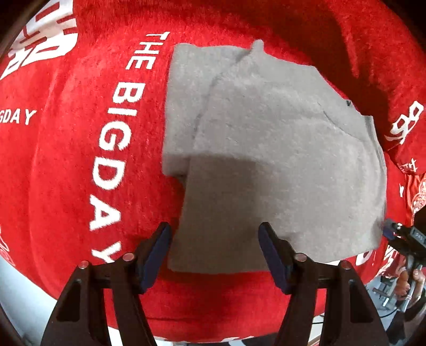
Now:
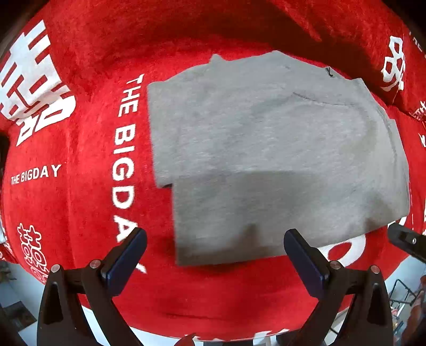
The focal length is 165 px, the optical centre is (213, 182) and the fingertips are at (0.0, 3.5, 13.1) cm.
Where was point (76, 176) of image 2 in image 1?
[51, 130]
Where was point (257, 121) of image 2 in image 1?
[288, 126]
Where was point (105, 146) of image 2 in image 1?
[99, 100]
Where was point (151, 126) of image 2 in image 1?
[169, 92]
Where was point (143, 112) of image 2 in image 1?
[159, 73]
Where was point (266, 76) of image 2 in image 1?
[304, 86]
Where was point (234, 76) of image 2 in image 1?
[276, 73]
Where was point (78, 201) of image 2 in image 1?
[46, 163]
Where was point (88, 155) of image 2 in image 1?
[73, 107]
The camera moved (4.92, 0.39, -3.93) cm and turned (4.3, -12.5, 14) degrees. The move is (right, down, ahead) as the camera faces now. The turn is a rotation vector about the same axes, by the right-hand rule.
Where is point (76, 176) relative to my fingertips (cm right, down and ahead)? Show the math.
In image 1: (51, 130)
Lens distortion: too large to triangulate
Depth ≈ 20.5 cm
Right of the camera ≈ -22.9 cm
Down from the camera ≈ -1.0 cm
Offset = (right, down, depth) - fingertips = (-22.9, -1.0, 20.5) - (0.0, 3.5, 13.1) = (-22.9, -4.5, 7.4) cm
Would the fingertips close on that exact spot? no
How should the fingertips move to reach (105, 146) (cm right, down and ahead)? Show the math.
In image 1: (99, 100)
Lens distortion: too large to triangulate
Depth ≈ 20.3 cm
Right of the camera ≈ -16.0 cm
Down from the camera ≈ -5.4 cm
Offset = (right, down, depth) - fingertips = (-16.0, -5.4, 20.3) - (0.0, 3.5, 13.1) = (-16.0, -8.9, 7.2) cm
Would the fingertips close on that exact spot? no
